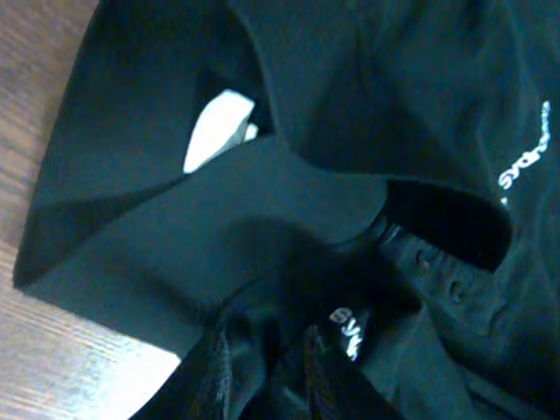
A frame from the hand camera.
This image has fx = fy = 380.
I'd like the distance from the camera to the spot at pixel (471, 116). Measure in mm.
Estimated at 198 millimetres.

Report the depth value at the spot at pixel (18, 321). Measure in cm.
The camera is 12.7 centimetres from the spot at pixel (18, 321).

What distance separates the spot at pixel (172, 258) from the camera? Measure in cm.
13.7 centimetres.

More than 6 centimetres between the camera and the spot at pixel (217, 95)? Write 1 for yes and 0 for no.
1

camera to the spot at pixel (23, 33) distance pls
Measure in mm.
The depth is 112 millimetres.

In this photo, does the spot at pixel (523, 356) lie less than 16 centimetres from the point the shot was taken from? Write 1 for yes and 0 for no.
0

